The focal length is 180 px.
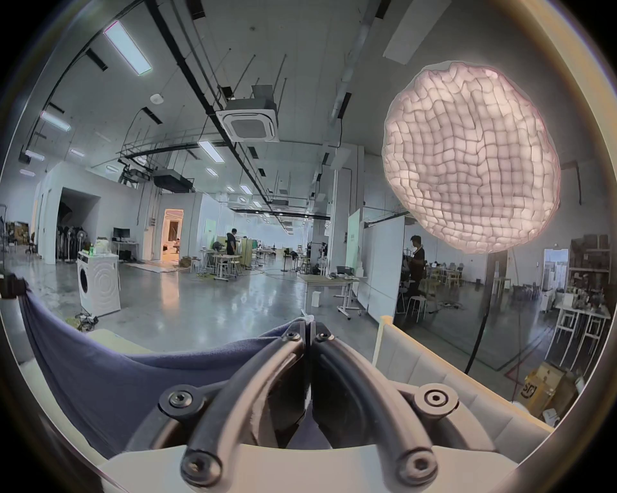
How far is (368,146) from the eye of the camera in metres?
5.952

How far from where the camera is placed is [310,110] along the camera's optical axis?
14.373 feet

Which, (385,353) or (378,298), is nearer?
(385,353)

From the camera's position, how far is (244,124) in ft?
8.512

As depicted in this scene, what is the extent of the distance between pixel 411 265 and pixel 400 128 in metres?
3.613

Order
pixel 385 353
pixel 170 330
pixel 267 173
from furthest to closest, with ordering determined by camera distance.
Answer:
1. pixel 267 173
2. pixel 170 330
3. pixel 385 353

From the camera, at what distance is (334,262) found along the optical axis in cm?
591.2

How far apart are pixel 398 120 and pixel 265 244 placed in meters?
7.088

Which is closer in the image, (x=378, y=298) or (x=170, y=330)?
(x=170, y=330)

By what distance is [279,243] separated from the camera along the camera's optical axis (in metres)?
7.422

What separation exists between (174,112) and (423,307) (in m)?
8.839

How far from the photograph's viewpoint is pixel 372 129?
4.879m

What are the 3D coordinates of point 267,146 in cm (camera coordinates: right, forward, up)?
(-164.9, 650.5, 400.7)

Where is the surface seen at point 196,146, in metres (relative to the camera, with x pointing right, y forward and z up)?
(-3.071, 3.891, 2.745)

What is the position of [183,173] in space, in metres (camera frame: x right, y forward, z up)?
(-5.097, 5.937, 3.007)

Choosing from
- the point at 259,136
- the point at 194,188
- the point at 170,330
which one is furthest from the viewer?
the point at 194,188

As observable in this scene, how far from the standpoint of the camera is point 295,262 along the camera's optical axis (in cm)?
727.3

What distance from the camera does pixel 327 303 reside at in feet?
12.935

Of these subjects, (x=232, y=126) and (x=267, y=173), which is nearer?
(x=232, y=126)

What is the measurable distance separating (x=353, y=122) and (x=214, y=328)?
20.411ft

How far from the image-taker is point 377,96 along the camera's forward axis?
339.6 centimetres

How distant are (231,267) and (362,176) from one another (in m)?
5.712

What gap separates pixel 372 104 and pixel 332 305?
5272mm
